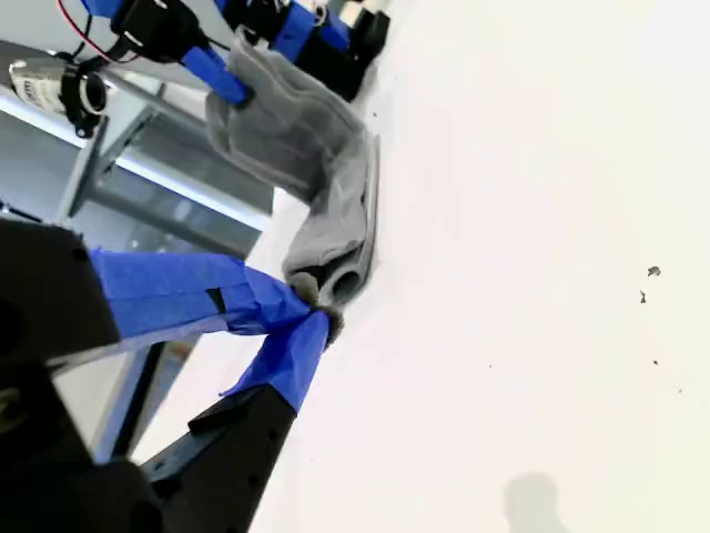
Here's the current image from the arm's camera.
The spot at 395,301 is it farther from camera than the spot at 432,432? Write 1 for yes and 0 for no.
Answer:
1
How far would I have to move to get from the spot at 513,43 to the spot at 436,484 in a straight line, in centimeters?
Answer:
26.1 cm
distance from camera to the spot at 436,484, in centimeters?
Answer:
19.4 cm
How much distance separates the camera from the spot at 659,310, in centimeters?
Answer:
15.0 cm
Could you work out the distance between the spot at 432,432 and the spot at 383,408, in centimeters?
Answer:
4.2 cm
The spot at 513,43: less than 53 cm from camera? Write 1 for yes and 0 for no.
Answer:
1
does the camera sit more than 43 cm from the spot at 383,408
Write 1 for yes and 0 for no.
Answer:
0
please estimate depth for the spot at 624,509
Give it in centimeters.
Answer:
13.2 cm
